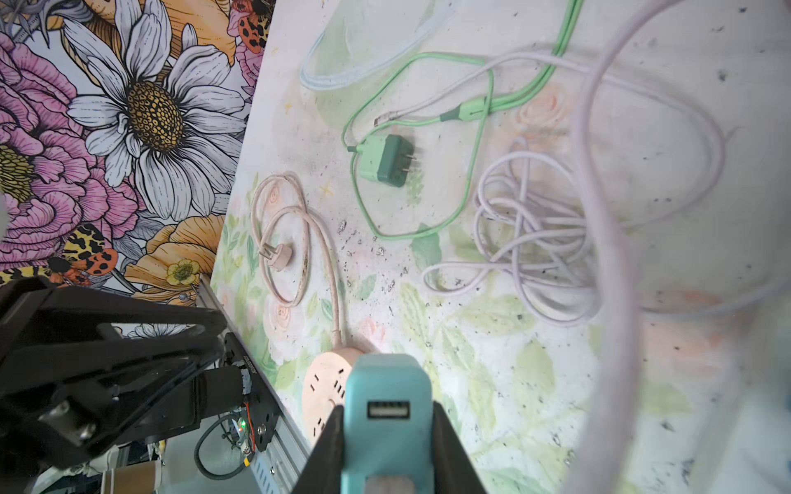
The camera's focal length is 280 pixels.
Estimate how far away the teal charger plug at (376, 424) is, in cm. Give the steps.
Physical size ≈ 2.5 cm
Endpoints: (343, 424), (432, 424)
Size in pixels = 432 − 343 = 89 px
Depth = focal length × physical size / size in pixels = 280 × 2.5 / 89 = 7.9 cm
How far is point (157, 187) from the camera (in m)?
0.530
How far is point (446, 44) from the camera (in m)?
0.256
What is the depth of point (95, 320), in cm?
15.0
